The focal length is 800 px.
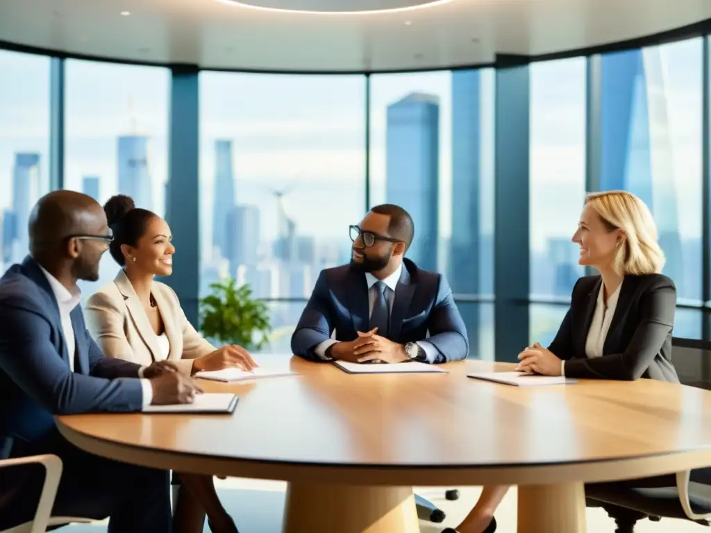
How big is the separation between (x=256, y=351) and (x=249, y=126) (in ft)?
7.77

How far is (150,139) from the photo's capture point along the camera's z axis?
8250mm

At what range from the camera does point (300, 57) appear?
7848mm

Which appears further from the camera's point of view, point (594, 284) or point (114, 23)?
point (114, 23)

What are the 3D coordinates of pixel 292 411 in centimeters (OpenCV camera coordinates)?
(-17, 40, 219)

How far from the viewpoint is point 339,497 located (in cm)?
235

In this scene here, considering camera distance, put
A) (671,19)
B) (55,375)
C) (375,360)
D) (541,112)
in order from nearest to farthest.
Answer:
(55,375), (375,360), (671,19), (541,112)

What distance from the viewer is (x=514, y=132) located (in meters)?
7.96

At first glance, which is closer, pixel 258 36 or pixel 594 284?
pixel 594 284

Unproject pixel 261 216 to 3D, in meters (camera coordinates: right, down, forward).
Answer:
(-1.00, -0.53, 8.48)

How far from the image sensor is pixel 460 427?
198 cm

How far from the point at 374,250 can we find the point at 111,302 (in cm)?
118

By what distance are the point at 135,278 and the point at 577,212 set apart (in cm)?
534

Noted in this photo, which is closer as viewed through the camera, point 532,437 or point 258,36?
point 532,437

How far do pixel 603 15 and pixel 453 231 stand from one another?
2.69 m

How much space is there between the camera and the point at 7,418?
2232 mm

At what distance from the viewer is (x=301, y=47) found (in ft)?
24.5

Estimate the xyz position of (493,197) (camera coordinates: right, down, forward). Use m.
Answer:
(1.41, -0.71, 8.16)

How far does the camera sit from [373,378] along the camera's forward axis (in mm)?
2828

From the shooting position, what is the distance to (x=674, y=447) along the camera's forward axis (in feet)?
5.88

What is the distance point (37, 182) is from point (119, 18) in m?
1.96

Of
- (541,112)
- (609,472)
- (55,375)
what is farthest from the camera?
(541,112)

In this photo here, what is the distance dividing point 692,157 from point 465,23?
218cm
